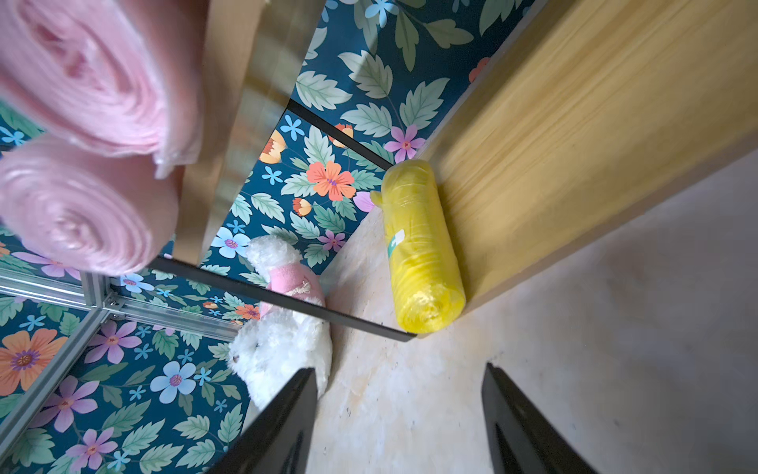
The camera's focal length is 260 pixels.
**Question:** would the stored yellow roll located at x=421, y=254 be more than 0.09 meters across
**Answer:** no

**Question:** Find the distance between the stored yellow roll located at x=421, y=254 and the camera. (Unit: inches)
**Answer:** Its depth is about 6.7 inches.

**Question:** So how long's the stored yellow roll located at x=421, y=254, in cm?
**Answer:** Probably 13.9 centimeters.

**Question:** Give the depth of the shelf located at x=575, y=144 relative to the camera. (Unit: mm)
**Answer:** Somewhere near 156 millimeters.

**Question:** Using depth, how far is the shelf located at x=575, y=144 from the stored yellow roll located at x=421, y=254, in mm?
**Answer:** About 108 millimeters, straight-line.

